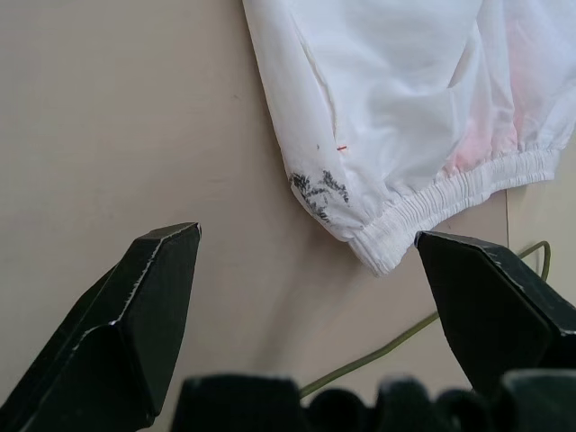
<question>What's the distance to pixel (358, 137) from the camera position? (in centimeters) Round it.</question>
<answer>Somewhere near 18 cm.</answer>
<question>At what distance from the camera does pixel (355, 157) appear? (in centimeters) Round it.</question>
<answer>Approximately 18 cm.</answer>
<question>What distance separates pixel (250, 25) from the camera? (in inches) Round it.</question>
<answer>That's 6 in.</answer>
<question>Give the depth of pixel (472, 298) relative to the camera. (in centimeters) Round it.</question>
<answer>I'd estimate 8 cm.</answer>
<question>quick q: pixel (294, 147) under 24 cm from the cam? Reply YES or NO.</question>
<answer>YES</answer>
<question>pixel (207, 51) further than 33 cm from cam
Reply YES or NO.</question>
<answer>NO</answer>
